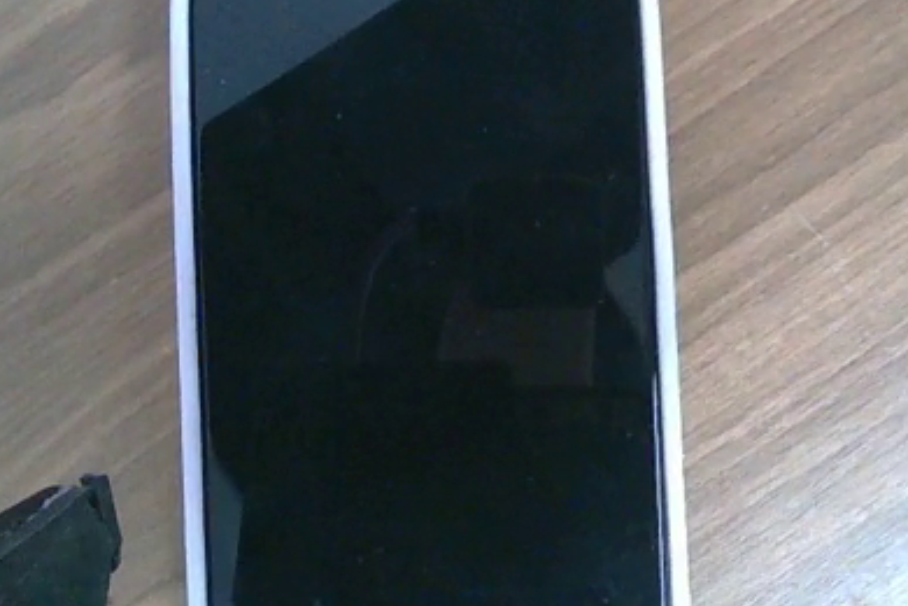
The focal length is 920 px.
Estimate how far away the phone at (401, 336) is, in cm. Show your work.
True size: about 7.7 cm
Opposite edges: (180, 344), (673, 327)
Size in pixels = sqrt((673 - 180)^2 + (344 - 327)^2) = 493 px
Distance = focal length * true size / size in pixels = 920 * 7.7 / 493 = 14.4 cm
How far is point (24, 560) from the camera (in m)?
0.080
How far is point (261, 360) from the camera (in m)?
0.141
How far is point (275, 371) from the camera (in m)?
0.142
